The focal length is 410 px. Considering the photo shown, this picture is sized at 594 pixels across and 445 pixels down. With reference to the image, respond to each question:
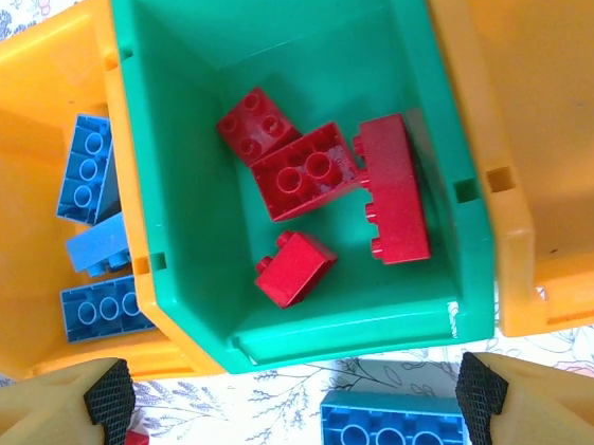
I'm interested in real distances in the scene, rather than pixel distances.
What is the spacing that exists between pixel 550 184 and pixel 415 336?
0.308ft

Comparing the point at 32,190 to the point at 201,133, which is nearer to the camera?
the point at 201,133

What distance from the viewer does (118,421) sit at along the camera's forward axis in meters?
0.087

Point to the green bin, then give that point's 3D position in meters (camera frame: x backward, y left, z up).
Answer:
(176, 91), at (-0.190, 0.056, 0.061)

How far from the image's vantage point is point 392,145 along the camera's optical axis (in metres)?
0.179

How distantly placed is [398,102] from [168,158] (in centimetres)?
11.7

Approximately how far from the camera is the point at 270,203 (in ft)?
0.671

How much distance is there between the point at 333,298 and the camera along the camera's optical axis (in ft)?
0.640

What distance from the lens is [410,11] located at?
13.6cm

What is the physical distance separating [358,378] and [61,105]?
23.3cm

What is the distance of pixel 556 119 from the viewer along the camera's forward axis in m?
0.188

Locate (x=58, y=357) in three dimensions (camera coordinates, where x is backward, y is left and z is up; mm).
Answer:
(-219, 128, -73)

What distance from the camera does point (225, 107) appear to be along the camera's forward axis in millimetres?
239

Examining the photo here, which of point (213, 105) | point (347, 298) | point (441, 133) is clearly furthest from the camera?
point (213, 105)

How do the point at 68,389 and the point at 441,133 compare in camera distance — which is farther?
the point at 441,133

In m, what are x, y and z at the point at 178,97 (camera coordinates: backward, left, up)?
(-0.191, 0.055, 0.058)

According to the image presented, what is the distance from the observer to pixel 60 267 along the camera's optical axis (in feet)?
0.827

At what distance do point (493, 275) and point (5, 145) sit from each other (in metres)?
0.262
